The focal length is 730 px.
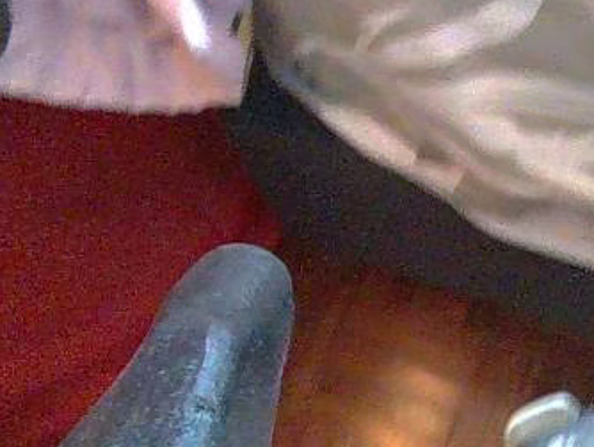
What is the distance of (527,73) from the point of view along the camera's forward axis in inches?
12.32

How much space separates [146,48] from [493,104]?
18.6cm

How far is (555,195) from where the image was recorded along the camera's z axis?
1.179 ft

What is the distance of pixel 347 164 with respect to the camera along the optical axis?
465 millimetres

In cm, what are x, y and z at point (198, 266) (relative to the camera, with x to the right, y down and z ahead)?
(-1.3, 0.6, 10.0)

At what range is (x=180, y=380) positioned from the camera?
0.067 m

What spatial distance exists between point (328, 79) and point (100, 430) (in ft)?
1.169

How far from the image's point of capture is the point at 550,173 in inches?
13.75

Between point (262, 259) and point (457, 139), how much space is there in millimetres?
283

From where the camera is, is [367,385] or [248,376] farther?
[367,385]

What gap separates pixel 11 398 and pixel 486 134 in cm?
38.1

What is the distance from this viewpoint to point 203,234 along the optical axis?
0.626 meters

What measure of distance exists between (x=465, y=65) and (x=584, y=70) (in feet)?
0.179

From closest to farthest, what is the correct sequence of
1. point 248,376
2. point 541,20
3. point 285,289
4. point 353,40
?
point 248,376, point 285,289, point 541,20, point 353,40

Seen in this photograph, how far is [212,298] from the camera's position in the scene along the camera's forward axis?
0.085m

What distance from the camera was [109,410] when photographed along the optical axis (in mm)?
66

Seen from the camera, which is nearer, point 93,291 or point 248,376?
point 248,376

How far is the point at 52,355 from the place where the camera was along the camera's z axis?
54.0cm

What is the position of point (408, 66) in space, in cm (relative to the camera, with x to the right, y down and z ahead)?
(5.3, -7.5, 34.6)

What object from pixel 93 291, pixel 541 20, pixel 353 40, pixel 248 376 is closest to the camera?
pixel 248 376

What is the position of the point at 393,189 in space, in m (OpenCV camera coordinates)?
(0.062, -0.022, 0.466)

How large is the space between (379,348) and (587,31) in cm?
39.9
